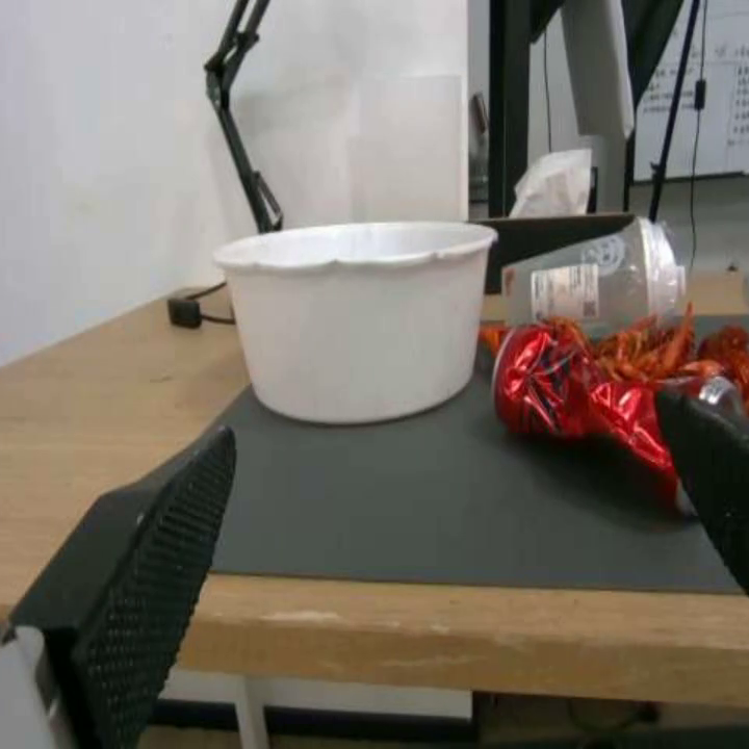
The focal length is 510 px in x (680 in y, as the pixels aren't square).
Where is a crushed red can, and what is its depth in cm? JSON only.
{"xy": [553, 391], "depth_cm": 29.3}
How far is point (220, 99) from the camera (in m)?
0.71
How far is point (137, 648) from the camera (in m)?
0.08
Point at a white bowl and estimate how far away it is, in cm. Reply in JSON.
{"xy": [356, 313], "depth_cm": 32.4}
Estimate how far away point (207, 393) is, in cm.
43.5
